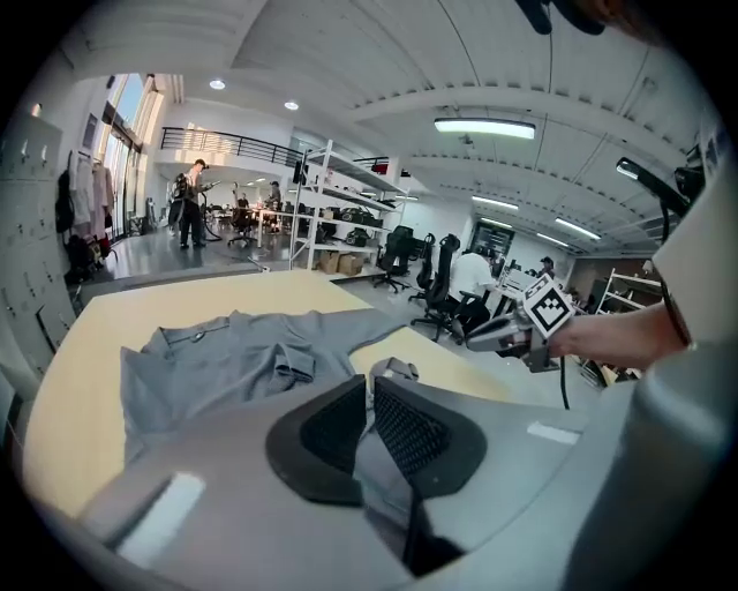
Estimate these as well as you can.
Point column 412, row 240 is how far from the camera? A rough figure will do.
2761 mm
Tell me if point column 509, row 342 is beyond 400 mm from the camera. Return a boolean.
false
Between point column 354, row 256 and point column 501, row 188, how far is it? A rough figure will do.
4122 mm
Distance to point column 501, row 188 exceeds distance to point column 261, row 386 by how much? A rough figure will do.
3083 mm
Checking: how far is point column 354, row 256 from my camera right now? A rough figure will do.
2877 mm
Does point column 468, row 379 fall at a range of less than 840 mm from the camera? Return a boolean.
true
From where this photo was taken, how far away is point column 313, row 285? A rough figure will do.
732 mm
